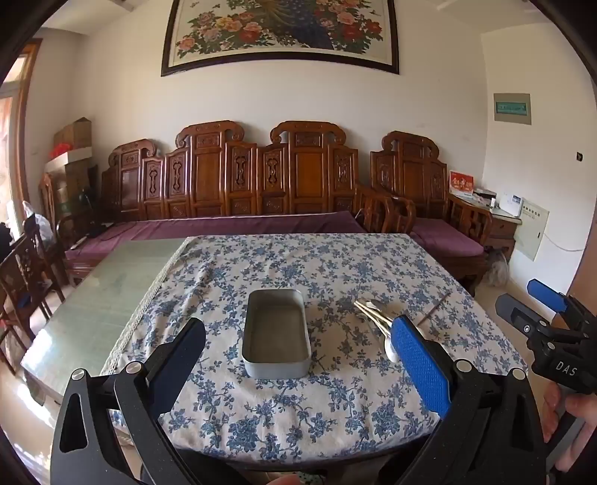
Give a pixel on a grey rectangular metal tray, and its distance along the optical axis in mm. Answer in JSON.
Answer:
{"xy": [276, 367], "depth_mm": 352}

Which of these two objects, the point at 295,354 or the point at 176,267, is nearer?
the point at 295,354

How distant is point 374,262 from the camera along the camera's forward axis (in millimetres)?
748

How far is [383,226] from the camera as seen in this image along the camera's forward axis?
1085 mm

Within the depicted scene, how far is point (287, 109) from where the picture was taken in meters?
1.35

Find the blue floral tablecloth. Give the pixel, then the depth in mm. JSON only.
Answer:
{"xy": [299, 268], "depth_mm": 707}

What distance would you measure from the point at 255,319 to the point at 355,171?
4.344 feet

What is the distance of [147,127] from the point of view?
1.29 m

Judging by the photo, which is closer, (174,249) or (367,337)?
(367,337)

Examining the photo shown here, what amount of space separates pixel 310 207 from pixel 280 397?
4.376 feet

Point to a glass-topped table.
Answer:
[97,298]

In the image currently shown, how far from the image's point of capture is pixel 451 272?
1121mm

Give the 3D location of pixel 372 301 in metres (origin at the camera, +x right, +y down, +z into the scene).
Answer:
(0.188, 0.120, 0.547)

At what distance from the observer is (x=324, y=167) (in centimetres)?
147.6

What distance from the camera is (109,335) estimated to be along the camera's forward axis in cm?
39.7

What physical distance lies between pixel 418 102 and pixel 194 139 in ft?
5.63

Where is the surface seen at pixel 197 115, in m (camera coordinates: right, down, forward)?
(-0.725, -0.992, 1.315)

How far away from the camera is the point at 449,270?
3.647 feet

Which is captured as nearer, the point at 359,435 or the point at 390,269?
the point at 359,435

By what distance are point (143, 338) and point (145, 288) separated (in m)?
0.21

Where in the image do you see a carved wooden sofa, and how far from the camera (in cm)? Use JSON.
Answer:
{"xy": [261, 179], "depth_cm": 147.5}
